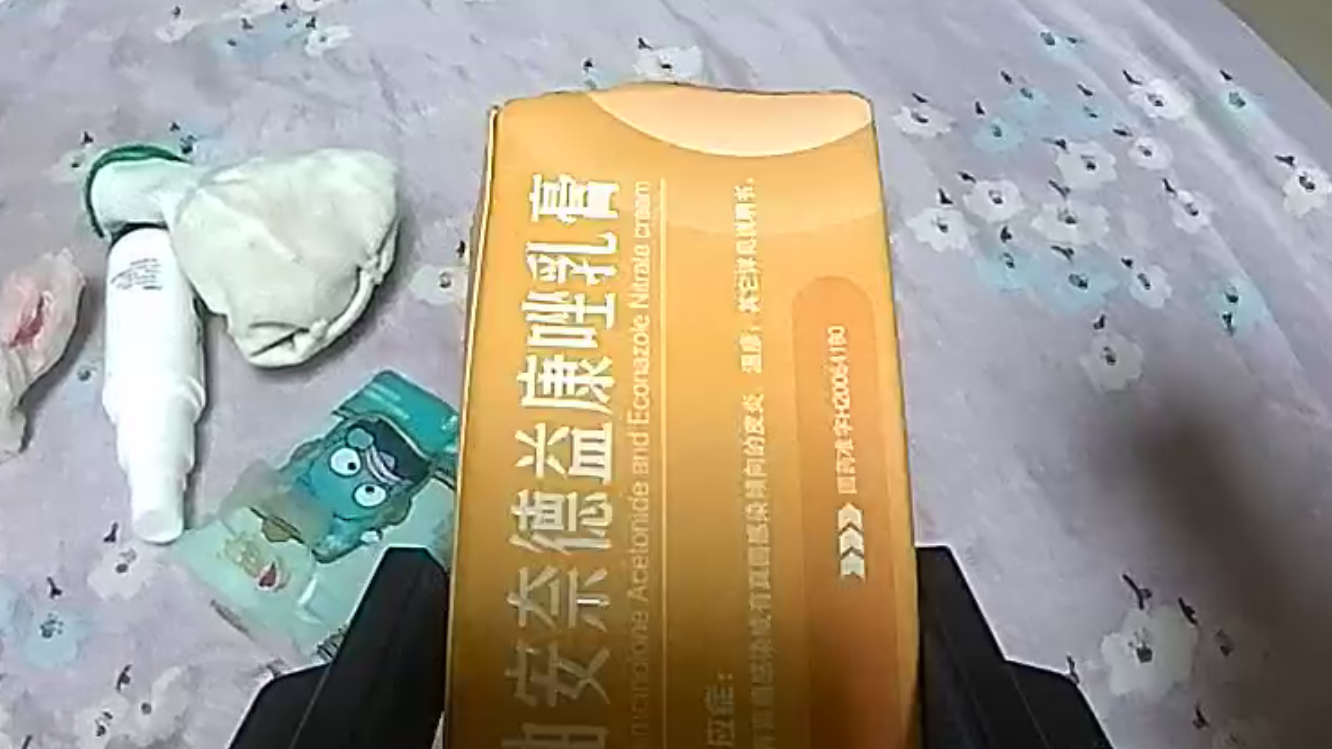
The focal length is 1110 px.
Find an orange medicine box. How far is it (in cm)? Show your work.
Position in the image: (686, 532)
Endpoints: (449, 568), (917, 568)
Span in pixels = 917 − 449 = 468 px
Actual span ≈ 4.6 cm
Depth = focal length × actual span ÷ span in pixels = 1110 × 4.6 ÷ 468 = 10.9 cm
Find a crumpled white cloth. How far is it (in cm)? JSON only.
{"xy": [301, 252], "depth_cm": 28.5}
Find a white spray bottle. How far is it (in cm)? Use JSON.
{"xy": [144, 369], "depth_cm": 27.8}
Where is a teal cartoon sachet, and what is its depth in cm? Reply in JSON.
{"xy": [335, 497], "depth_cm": 25.1}
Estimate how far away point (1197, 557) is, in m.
0.250
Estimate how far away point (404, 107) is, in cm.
39.1
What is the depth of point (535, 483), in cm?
10.7
